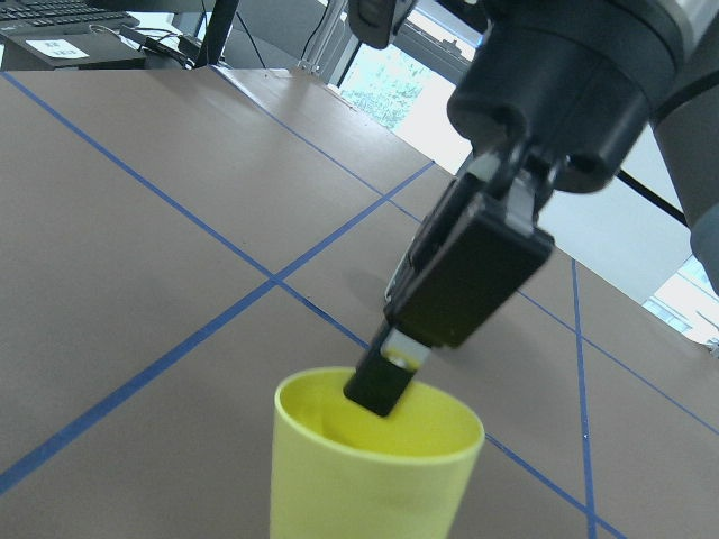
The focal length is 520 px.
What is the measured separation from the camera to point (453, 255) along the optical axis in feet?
0.577

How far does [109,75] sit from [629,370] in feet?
3.032

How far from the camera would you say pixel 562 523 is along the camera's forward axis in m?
0.492

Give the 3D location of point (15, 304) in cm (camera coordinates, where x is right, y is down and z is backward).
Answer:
(-24.5, 2.4, -37.0)

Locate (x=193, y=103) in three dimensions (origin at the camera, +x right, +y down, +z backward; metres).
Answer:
(-0.251, -0.255, -0.791)

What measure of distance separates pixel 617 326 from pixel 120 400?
3.063 feet

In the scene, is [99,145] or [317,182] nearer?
[99,145]

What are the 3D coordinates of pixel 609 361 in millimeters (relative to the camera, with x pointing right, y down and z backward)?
(413, 148, -860)

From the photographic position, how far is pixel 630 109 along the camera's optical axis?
20.5 centimetres

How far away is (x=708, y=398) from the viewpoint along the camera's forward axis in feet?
3.184

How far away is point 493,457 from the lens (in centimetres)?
51.6

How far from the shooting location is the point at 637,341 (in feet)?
3.298

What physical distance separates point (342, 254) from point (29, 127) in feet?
1.208

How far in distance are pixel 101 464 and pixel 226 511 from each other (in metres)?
0.082

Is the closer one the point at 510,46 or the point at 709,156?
the point at 510,46

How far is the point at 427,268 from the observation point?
18.4 cm

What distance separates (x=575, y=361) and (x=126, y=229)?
25.51 inches

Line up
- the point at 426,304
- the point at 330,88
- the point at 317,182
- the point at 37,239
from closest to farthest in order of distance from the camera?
the point at 426,304, the point at 37,239, the point at 317,182, the point at 330,88

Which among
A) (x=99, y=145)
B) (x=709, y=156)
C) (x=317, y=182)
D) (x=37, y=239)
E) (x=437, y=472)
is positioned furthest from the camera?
(x=317, y=182)

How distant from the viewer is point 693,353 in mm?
1140

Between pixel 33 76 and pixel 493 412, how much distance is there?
26.05 inches

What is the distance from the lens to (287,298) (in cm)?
54.1

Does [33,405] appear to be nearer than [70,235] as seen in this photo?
Yes
